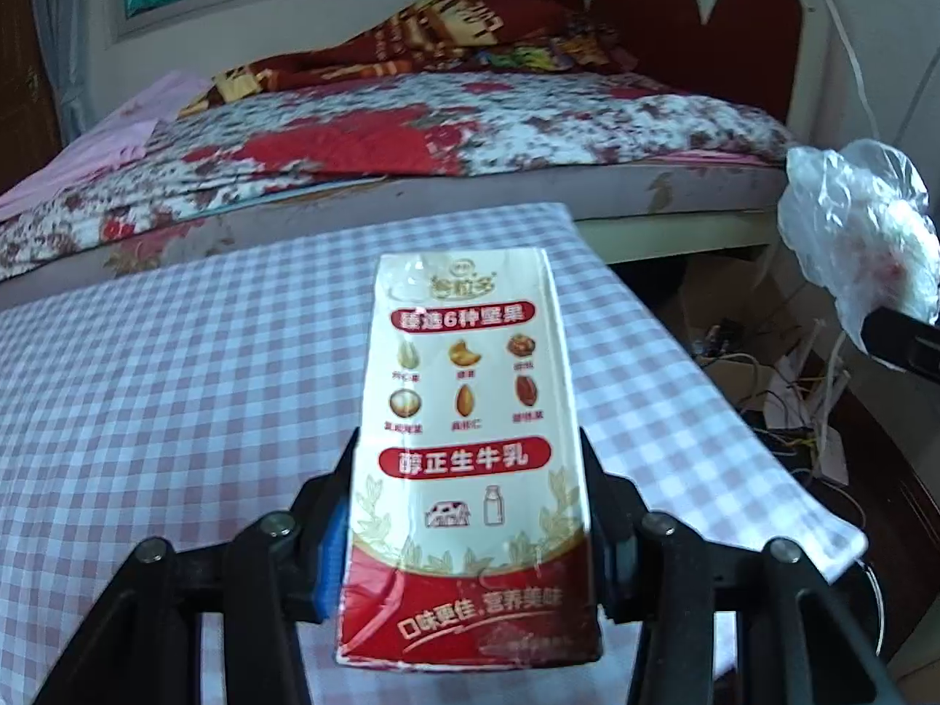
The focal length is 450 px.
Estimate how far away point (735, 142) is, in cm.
70.9
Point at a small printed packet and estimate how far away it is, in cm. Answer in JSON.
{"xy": [469, 563], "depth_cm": 8.0}
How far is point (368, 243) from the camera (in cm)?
49.4
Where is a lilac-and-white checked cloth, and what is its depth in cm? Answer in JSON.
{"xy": [174, 402], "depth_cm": 30.8}
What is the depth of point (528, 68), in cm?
119.2
